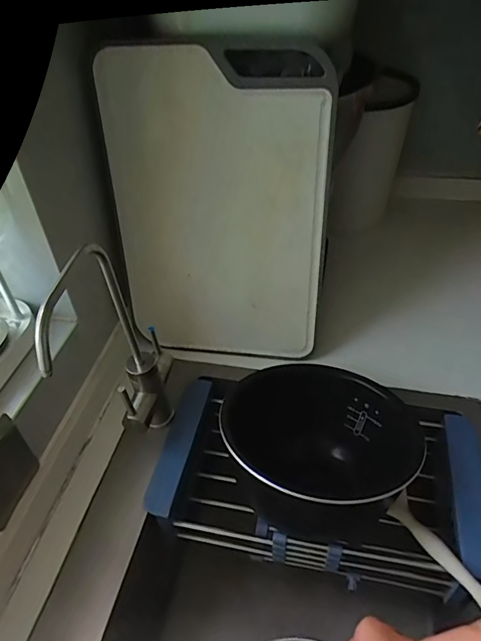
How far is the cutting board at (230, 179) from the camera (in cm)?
56.8
